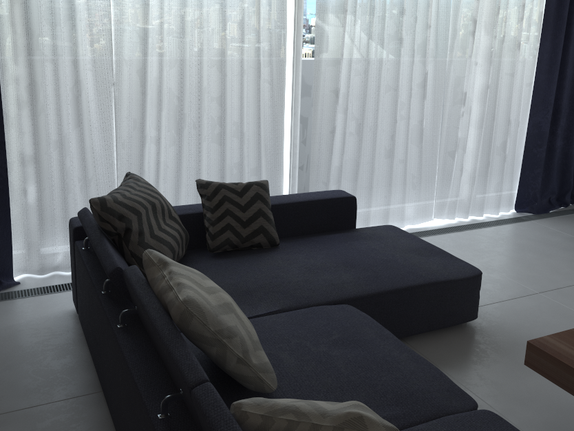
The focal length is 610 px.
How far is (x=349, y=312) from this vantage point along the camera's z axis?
8.64 ft

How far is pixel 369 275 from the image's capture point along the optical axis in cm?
295

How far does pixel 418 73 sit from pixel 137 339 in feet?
10.0

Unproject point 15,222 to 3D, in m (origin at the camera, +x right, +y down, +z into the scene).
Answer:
(-1.55, 0.04, 3.48)

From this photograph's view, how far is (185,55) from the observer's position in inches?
141

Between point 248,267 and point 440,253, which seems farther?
point 440,253

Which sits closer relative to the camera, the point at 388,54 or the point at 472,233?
the point at 388,54

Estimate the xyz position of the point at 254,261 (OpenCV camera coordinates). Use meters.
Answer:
(-0.16, 0.23, 3.04)

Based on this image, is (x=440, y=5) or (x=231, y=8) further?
(x=440, y=5)

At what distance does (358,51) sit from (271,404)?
312 centimetres

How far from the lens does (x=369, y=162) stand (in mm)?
4353

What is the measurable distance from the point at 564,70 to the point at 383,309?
322 cm

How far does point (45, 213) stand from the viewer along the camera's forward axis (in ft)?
11.5

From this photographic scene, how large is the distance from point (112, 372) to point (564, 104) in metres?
4.34

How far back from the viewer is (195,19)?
11.7 feet

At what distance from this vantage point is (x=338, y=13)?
389 centimetres

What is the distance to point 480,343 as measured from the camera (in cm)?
302

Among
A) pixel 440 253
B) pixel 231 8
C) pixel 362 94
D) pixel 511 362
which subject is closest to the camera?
pixel 511 362

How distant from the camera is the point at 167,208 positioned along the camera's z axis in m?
2.94

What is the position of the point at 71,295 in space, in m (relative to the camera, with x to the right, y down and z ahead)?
(-1.19, 0.44, 3.39)

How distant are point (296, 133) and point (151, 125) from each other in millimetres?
1030

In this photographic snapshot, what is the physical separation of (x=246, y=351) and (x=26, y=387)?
117cm

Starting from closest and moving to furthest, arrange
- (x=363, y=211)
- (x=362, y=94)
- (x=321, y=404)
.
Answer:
(x=321, y=404)
(x=362, y=94)
(x=363, y=211)
